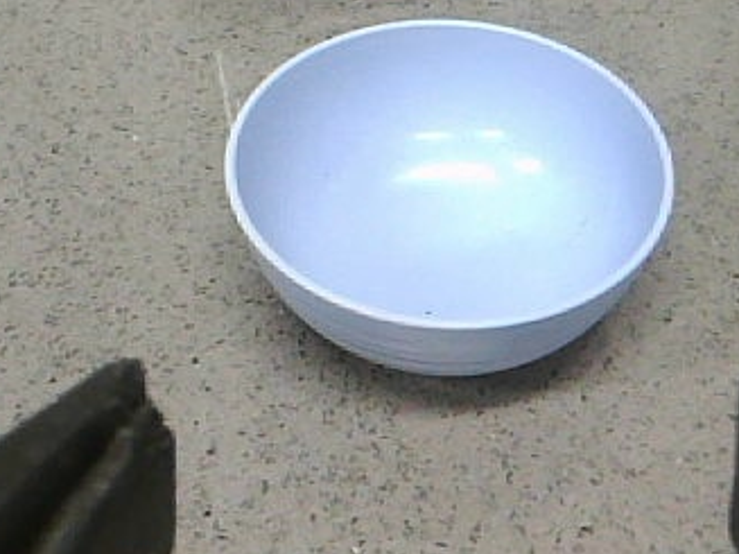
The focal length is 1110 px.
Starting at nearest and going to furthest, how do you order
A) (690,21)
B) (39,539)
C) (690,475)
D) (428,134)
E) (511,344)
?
(39,539) < (511,344) < (690,475) < (428,134) < (690,21)

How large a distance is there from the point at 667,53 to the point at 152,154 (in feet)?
0.70

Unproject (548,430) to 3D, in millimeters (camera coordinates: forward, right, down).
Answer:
(332, 53, 46)

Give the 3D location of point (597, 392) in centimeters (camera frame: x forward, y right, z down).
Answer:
(34.1, 7.0, 3.6)

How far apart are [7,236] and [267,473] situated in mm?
130

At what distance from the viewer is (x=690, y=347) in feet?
1.16

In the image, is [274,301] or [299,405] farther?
[274,301]

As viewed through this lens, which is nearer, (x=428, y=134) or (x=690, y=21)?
(x=428, y=134)

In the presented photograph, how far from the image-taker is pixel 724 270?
373 mm

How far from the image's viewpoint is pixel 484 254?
14.53 inches

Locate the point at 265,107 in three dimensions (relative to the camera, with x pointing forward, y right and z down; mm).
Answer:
(350, -32, -53)

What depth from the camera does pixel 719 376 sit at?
1.129ft

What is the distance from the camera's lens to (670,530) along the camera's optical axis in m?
0.31

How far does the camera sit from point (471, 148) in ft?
1.26

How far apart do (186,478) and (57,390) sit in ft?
0.17

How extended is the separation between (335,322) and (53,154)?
0.16m

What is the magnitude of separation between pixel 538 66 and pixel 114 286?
0.516ft

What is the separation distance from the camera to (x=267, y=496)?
320 millimetres

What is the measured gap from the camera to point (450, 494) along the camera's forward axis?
31.9cm

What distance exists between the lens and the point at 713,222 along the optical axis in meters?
0.39

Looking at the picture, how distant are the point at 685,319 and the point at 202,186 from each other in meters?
0.17

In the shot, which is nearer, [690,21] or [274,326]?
[274,326]

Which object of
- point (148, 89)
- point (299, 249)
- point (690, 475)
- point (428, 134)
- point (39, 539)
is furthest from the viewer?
point (148, 89)
